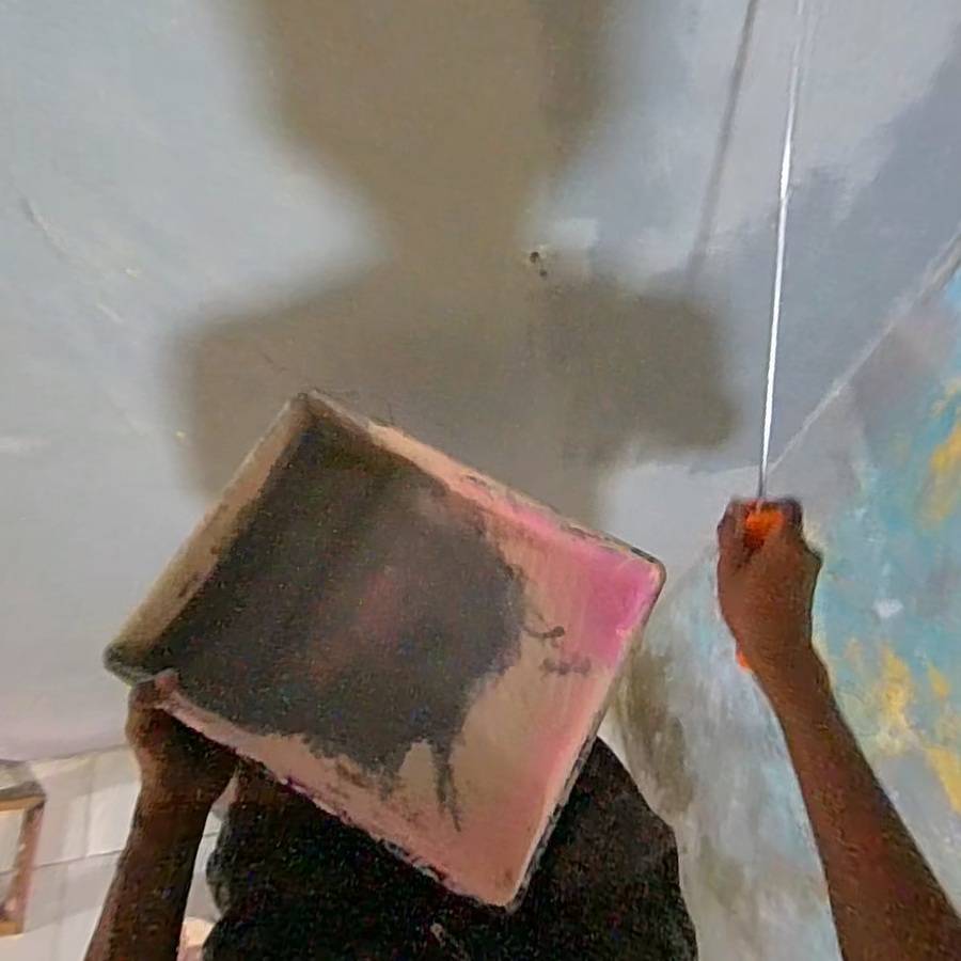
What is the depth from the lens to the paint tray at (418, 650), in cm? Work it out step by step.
Edges: (176, 552), (586, 757)
Physical size across the line of sight ≈ 37.8 cm
Size in the image = √((586 − 176)² + (757 − 552)²) = 458 px
Focal length ≈ 650 px
Depth = focal length × physical size / size in the image = 650 × 37.8 / 458 = 53.6 cm
